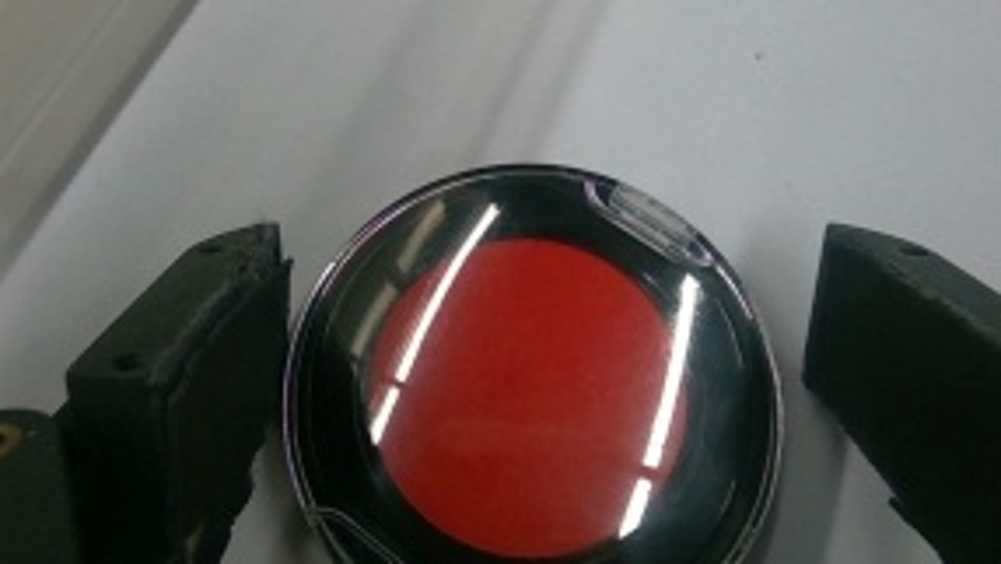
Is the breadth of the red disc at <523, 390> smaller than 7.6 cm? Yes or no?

Yes.

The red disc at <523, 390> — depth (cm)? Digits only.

8.4

